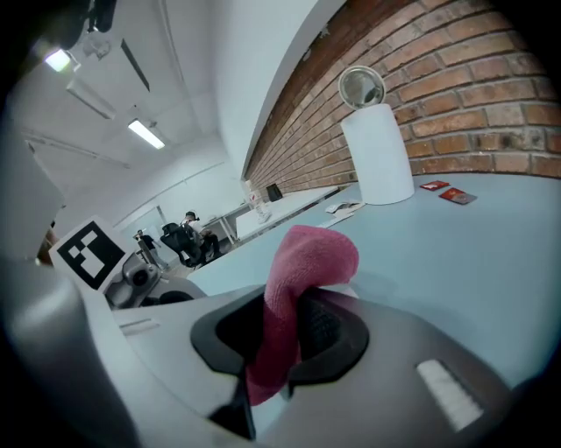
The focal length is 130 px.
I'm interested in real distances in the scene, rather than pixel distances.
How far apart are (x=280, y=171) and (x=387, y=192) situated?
114.4cm

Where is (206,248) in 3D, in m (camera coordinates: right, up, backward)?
(-1.408, -0.515, -2.230)

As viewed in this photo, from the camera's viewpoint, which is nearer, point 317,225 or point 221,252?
point 317,225

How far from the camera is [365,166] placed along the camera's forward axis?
10.48 inches

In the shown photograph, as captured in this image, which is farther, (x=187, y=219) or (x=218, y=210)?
(x=218, y=210)

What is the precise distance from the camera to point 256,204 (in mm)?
748

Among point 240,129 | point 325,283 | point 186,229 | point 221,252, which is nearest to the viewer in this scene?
point 325,283

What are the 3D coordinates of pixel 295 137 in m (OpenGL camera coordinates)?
(0.090, 0.563, -0.815)

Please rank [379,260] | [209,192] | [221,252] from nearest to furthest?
[379,260] < [221,252] < [209,192]

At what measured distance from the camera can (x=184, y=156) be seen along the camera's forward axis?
3.04 m

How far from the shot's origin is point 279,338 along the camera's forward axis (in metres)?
0.08

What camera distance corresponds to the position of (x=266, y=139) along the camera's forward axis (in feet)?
4.01

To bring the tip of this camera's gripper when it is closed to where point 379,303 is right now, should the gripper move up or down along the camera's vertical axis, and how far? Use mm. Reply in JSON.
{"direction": "down", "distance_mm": 24}

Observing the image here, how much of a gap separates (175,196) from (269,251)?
4182 millimetres

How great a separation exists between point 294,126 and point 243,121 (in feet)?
2.33

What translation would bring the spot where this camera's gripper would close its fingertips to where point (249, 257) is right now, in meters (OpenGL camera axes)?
(-0.075, -0.040, -0.209)

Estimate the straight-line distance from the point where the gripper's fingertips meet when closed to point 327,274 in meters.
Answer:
0.04

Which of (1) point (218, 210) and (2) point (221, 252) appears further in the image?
(1) point (218, 210)

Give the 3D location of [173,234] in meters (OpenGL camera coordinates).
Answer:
(-1.668, -0.211, -1.680)

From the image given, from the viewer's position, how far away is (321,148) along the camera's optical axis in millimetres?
675

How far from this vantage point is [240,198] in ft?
11.86

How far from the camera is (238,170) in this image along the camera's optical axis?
283.1cm

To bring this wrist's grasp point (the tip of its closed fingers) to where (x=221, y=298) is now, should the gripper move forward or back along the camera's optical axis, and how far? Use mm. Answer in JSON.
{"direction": "back", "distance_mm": 40}

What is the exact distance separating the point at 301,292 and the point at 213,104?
3568 mm

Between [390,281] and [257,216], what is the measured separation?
78.0 centimetres

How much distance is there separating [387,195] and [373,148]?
108 millimetres

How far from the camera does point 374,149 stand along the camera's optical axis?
0.744 feet
